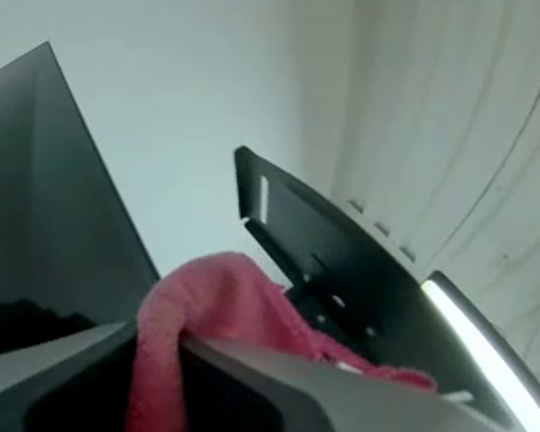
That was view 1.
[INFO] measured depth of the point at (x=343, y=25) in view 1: 109.7 cm
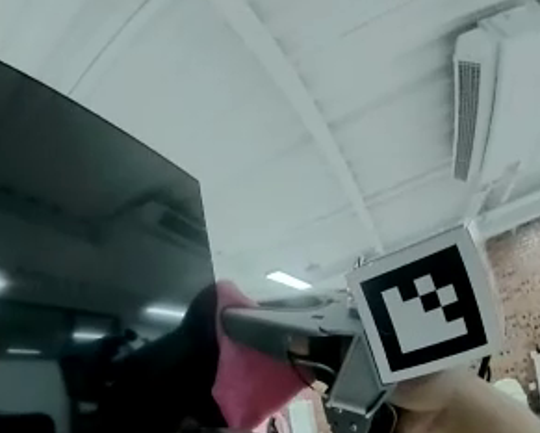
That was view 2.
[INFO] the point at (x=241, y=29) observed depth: 126.0 cm
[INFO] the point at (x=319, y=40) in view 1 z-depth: 106.9 cm
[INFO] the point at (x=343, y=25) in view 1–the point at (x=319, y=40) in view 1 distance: 14.8 cm
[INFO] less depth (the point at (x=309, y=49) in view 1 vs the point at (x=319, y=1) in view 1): The point at (x=319, y=1) in view 1
